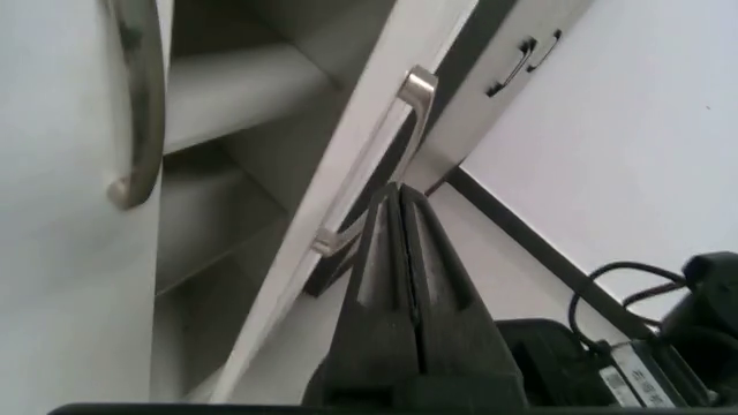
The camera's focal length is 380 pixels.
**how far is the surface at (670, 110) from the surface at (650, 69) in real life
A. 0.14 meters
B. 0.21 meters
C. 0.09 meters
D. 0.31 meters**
C

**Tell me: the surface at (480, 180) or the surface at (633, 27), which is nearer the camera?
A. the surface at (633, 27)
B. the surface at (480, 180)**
A

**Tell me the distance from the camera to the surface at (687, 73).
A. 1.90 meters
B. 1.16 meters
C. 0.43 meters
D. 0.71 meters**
D

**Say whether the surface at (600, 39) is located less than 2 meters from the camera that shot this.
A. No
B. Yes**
B

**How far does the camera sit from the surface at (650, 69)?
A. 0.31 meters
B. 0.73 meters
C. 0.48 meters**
B

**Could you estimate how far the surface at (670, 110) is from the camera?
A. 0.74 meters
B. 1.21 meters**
A

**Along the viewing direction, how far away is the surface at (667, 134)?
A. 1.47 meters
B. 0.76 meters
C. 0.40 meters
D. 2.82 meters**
B

